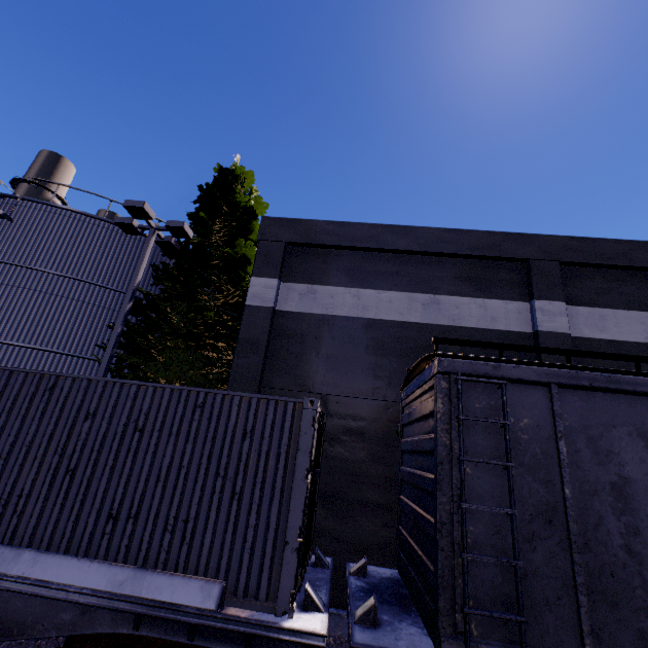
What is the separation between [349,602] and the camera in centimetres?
467

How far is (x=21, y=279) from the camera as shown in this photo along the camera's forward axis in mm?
12999

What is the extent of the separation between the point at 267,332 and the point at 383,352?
3.61 m

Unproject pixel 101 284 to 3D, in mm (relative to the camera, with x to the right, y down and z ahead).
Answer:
(-9574, -1718, 14145)

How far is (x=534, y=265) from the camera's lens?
10.6 meters

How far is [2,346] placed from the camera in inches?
479

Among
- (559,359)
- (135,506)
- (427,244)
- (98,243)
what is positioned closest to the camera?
(135,506)

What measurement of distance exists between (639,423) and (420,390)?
2.81 m

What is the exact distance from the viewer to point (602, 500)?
404 cm

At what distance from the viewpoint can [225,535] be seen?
14.5 ft

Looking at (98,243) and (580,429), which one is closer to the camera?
(580,429)

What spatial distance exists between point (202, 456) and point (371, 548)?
590cm

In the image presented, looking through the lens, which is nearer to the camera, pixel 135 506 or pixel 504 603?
pixel 504 603

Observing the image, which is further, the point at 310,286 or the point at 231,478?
the point at 310,286

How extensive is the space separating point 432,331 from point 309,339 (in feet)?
12.6

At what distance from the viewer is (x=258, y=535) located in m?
4.43

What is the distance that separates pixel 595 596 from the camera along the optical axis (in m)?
3.71

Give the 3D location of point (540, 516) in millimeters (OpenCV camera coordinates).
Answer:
(2629, 2334, 4005)

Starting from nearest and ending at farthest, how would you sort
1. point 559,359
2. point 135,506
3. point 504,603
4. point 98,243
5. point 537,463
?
point 504,603, point 537,463, point 135,506, point 559,359, point 98,243

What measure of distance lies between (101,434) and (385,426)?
22.3 feet

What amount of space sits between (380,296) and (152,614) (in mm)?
8963

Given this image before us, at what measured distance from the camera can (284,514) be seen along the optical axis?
4498 mm

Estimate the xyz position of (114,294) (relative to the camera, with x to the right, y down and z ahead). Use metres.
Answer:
(-9.13, -1.29, 14.35)
